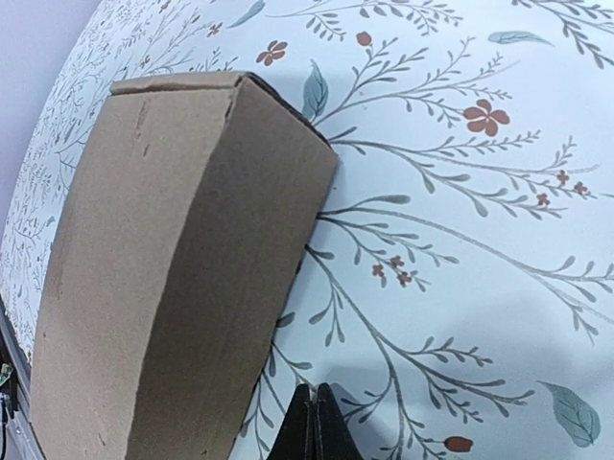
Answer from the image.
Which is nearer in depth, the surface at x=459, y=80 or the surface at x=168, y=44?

surface at x=459, y=80

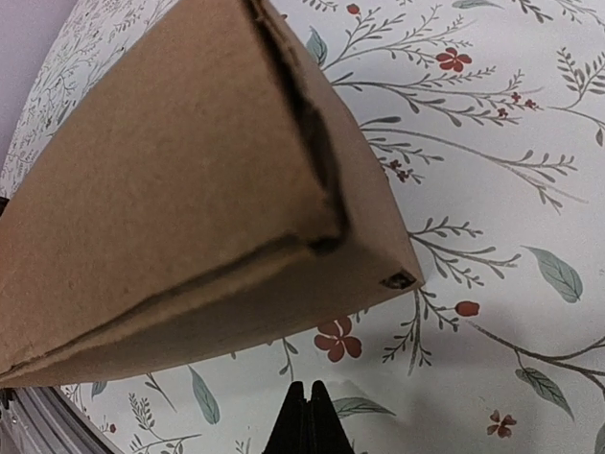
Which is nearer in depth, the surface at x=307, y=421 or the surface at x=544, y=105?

surface at x=307, y=421

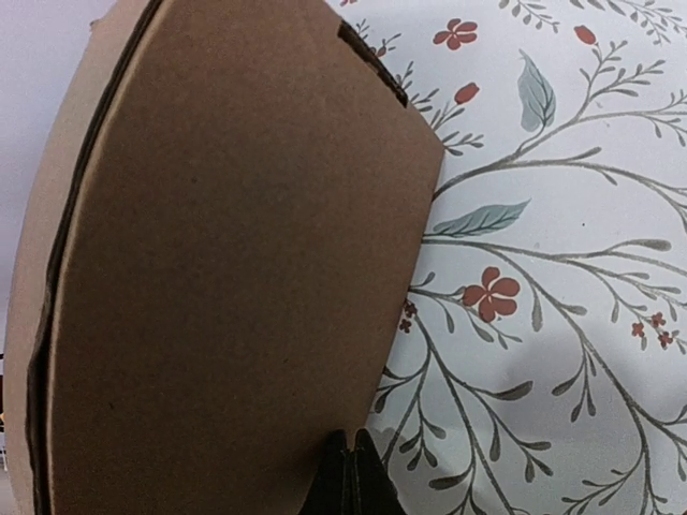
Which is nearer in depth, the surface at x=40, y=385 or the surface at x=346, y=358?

surface at x=40, y=385

